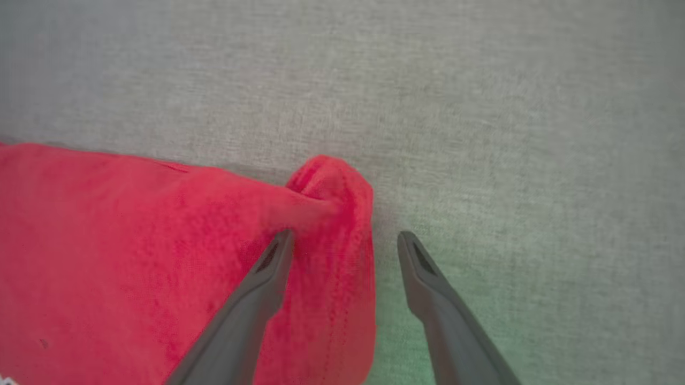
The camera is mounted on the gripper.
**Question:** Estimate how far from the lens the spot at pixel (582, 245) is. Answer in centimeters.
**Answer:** approx. 10.9 cm

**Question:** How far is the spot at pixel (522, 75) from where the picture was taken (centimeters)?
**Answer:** approx. 12.9 cm

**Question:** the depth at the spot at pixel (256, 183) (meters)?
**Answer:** approx. 0.113 m

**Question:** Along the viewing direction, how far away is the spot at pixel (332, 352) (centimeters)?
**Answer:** approx. 10.2 cm

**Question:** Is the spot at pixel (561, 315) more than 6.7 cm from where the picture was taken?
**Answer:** yes

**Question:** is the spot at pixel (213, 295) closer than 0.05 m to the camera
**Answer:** no

